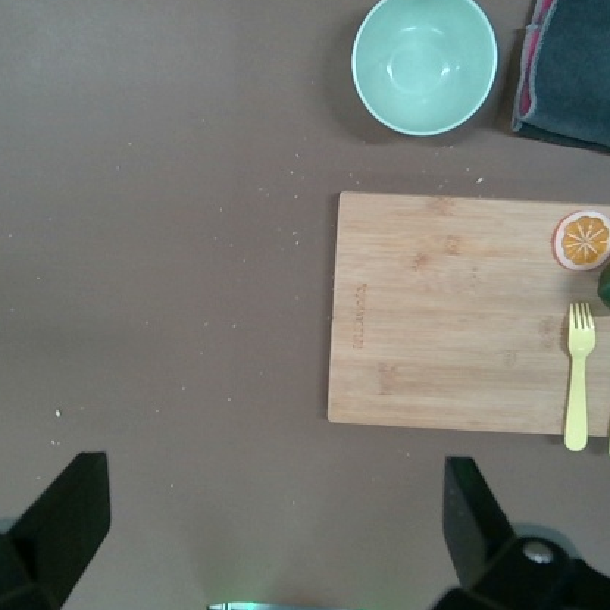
1. Approach-axis distance from fingertips to the cutting board @ column 451, row 293, please. [centimeters] Just the number.
38.8
2. How far does the TCP still need to travel forward to reach the level of the pale green bowl @ column 425, row 55 in centimeters? Just the number.
36.3
3. gripper has to go left to reach the cutting board @ column 451, row 293? Write 1 for yes and 0 for no.
0
